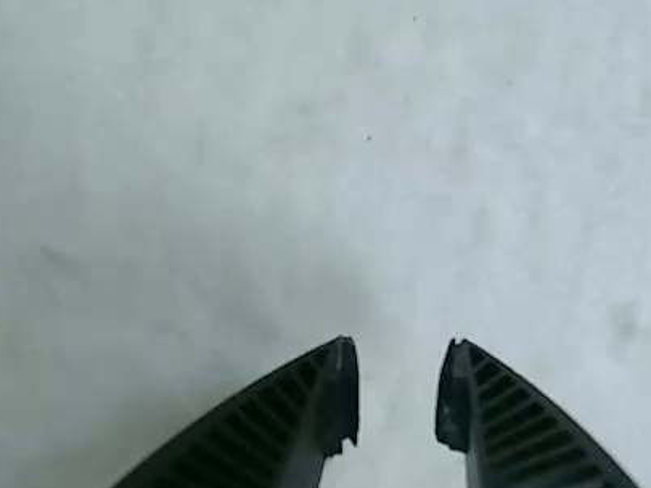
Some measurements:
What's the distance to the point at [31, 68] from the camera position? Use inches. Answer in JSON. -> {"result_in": 6.2}
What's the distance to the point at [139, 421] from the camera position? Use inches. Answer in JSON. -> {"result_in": 6.2}
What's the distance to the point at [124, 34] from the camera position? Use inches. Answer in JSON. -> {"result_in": 6.3}
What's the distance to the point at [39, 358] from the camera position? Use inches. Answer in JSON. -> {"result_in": 6.1}
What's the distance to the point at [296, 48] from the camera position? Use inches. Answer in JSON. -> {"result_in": 6.6}
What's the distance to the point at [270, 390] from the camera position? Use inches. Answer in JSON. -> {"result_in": 4.5}
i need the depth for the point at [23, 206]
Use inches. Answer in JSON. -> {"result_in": 6.1}
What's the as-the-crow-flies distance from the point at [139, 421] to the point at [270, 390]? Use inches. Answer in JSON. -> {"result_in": 2.2}
